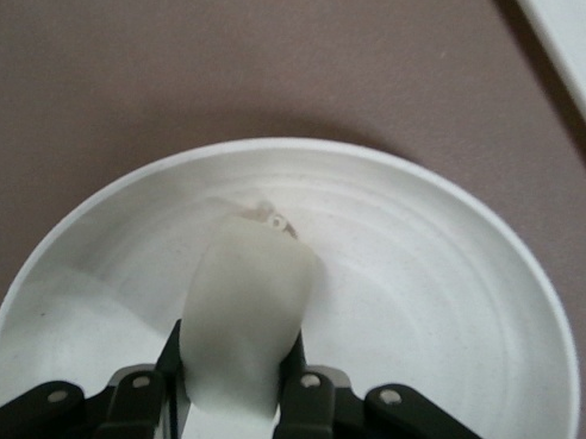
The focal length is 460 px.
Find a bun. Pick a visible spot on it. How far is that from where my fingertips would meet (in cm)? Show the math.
Where the fingertips would meet: at (236, 365), depth ≈ 16.4 cm
Bun: at (244, 306), depth ≈ 13.1 cm
Ahead = object depth - fingertip depth = 13.1 - 16.4 = -3.3 cm
Right of the fingertips ≈ 0.4 cm
Down from the fingertips ≈ -2.9 cm
Total distance = √(ahead² + right² + down²) = √((-3.3)² + 0.4² + (-2.9)²) = 4.4 cm
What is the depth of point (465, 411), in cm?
17.2
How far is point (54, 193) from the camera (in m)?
0.162
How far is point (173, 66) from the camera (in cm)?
15.1
